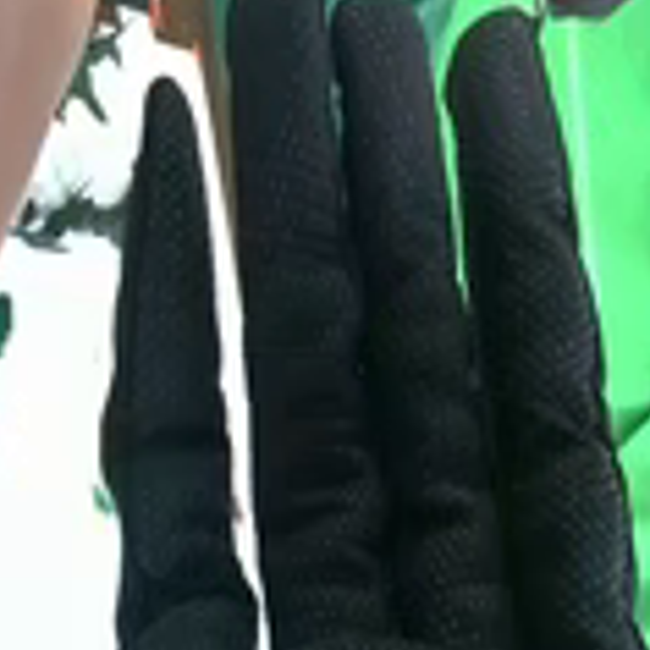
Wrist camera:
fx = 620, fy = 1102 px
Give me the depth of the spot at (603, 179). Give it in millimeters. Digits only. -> 965
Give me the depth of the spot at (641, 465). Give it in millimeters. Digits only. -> 1013
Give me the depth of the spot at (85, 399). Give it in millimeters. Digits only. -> 246
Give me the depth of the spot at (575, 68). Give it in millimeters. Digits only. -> 955
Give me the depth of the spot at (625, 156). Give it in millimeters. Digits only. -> 956
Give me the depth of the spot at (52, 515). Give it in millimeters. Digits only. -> 220
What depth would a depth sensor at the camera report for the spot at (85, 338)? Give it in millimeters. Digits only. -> 252
